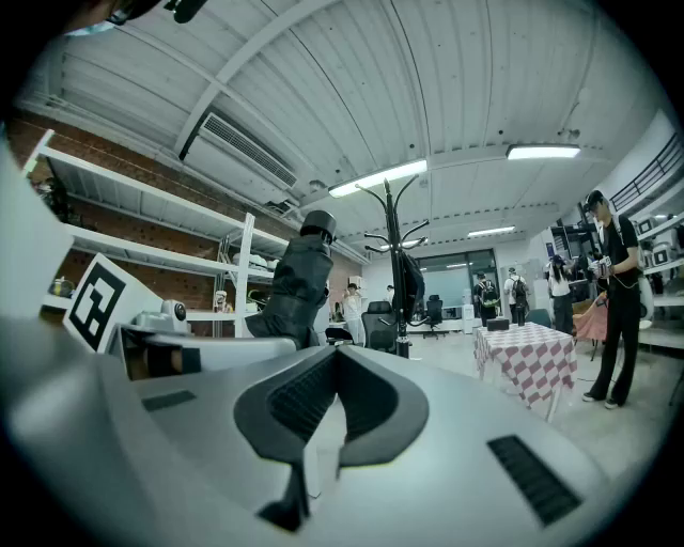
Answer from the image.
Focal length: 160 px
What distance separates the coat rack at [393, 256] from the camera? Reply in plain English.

The camera is separated from the coat rack at [393, 256] by 67.6 cm.

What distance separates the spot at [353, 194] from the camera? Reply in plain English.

The camera is separated from the spot at [353, 194] by 257.0 cm.

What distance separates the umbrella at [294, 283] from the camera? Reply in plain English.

The camera is separated from the umbrella at [294, 283] by 12.2 cm.

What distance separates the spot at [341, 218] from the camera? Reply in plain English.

The camera is separated from the spot at [341, 218] by 333.8 cm.

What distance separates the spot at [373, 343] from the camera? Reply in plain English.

The camera is separated from the spot at [373, 343] by 202.2 cm.

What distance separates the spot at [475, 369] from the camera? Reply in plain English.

The camera is separated from the spot at [475, 369] by 175.6 cm.

